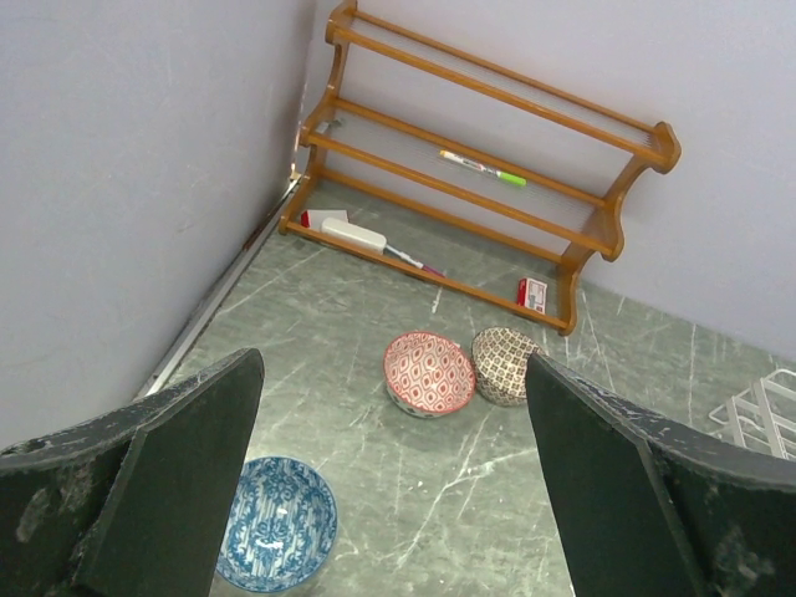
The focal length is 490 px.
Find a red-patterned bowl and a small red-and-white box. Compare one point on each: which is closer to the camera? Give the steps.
Red-patterned bowl: pixel (429, 373), depth ≈ 64.6 cm
Small red-and-white box: pixel (531, 291), depth ≈ 80.9 cm
Comparison: 64.6 < 80.9
Closer: red-patterned bowl
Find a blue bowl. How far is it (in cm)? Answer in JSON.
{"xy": [280, 534], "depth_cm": 47.3}
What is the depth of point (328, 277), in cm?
73.2
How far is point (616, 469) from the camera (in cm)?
8.5
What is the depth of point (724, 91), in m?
0.660
